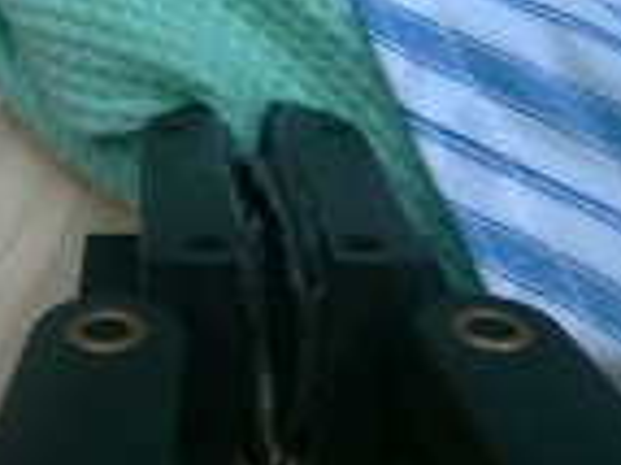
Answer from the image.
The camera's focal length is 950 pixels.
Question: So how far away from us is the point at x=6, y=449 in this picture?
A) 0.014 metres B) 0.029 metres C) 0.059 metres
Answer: C

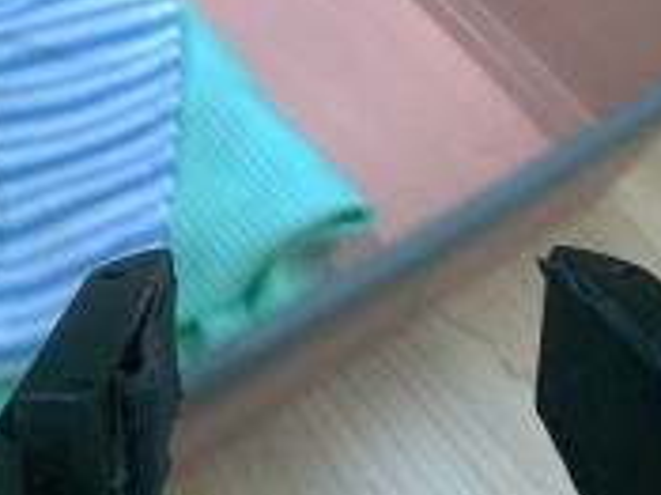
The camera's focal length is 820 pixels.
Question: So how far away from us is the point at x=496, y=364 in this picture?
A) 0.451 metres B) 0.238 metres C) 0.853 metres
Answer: B

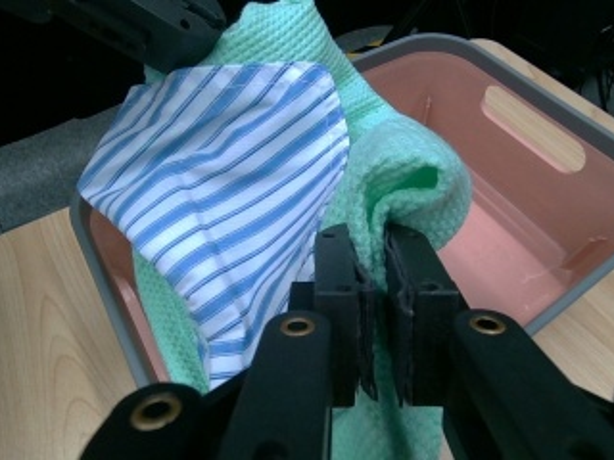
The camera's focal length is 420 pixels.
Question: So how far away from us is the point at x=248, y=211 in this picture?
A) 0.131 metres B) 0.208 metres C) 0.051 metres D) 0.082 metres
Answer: A

